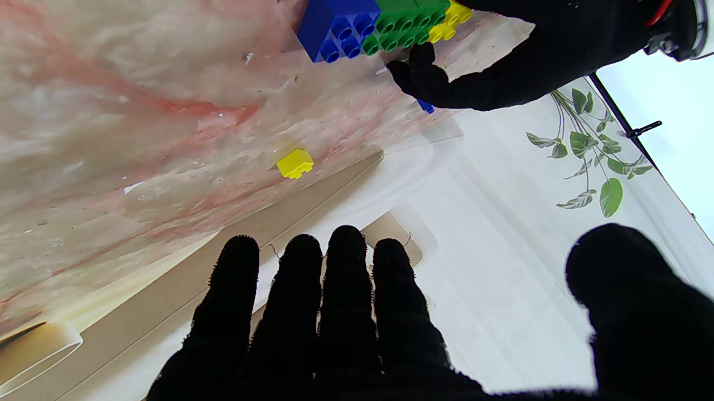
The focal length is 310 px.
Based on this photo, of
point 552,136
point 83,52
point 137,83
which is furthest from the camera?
point 552,136

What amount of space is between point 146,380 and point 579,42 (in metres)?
0.60

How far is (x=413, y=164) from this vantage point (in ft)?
2.26

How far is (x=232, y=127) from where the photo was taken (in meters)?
0.22

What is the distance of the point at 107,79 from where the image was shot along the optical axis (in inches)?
5.08

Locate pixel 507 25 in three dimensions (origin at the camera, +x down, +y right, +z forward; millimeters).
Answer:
(-191, 177, 332)

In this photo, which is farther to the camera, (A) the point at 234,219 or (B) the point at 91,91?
(A) the point at 234,219

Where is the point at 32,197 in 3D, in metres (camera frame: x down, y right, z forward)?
(-0.001, -0.180, 0.172)

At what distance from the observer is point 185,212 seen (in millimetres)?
335

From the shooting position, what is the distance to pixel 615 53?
0.663 feet

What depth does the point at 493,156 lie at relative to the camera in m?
0.77

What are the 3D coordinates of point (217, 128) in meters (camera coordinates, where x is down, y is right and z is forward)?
(-0.049, -0.090, 0.212)

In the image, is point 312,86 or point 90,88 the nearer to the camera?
point 90,88

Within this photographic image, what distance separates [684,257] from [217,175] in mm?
1249

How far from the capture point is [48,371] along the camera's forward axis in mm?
402

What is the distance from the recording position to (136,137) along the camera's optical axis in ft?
0.57

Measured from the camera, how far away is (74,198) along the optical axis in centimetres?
19.6

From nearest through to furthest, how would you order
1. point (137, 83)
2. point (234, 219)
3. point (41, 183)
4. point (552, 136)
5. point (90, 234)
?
point (137, 83) < point (41, 183) < point (90, 234) < point (234, 219) < point (552, 136)

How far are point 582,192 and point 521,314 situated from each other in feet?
1.35

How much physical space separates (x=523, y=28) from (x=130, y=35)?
0.42m

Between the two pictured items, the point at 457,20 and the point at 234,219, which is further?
the point at 234,219

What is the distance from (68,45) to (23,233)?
0.555ft

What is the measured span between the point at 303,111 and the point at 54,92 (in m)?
0.17
